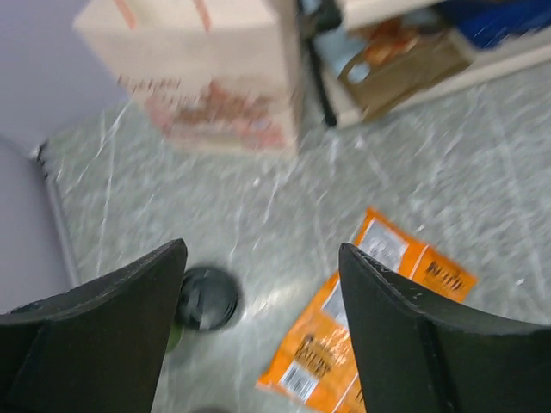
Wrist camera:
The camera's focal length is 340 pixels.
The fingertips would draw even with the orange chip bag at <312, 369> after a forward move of 1.2 inches.
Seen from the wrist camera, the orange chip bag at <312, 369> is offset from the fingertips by 2.1 inches to the right.
